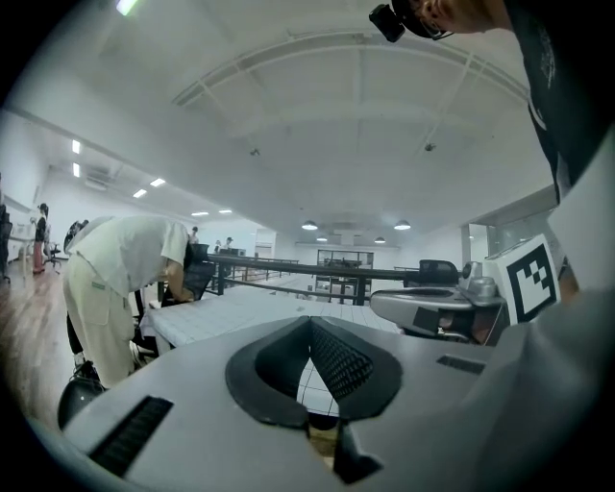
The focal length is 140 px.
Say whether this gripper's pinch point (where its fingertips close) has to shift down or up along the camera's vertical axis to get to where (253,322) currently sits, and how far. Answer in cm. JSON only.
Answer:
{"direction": "down", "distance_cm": 30.8}

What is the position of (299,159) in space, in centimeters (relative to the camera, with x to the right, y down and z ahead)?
(-26.6, -218.3, 340.5)

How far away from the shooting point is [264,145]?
115.34 inches

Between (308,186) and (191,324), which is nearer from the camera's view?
(191,324)

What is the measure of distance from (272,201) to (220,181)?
223.7cm

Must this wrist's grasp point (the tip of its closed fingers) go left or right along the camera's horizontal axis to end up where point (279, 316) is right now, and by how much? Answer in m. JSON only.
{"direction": "left", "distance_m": 0.170}

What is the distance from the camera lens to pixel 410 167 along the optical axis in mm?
2975

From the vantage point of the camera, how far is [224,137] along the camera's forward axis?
2.494m

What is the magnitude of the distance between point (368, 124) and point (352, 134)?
0.394 meters

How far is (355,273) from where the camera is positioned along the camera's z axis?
112.6cm

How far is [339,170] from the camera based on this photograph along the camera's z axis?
3626 mm

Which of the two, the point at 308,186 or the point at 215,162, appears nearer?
the point at 215,162

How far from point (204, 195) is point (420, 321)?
3475mm

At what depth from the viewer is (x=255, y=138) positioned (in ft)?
8.850

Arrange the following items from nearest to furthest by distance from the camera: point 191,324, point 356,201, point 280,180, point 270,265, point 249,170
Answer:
1. point 191,324
2. point 270,265
3. point 249,170
4. point 280,180
5. point 356,201

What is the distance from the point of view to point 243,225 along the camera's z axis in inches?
212.07

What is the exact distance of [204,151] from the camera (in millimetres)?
2192

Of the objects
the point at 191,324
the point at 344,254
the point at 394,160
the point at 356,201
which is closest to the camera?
the point at 191,324

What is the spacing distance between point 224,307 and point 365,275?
1017 millimetres

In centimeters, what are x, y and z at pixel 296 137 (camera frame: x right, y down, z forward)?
(-28.8, -233.5, 273.4)

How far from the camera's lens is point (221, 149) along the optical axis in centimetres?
254.0

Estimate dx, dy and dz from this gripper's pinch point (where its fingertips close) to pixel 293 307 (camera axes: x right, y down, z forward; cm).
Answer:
(-10.9, 34.3, 75.9)

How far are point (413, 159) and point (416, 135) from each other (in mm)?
741

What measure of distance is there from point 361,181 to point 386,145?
1350 millimetres

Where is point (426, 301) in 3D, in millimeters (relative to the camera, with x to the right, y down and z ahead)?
(113, 55, 114)

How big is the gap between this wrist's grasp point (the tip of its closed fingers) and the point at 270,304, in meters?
0.903

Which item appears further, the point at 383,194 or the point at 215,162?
the point at 383,194
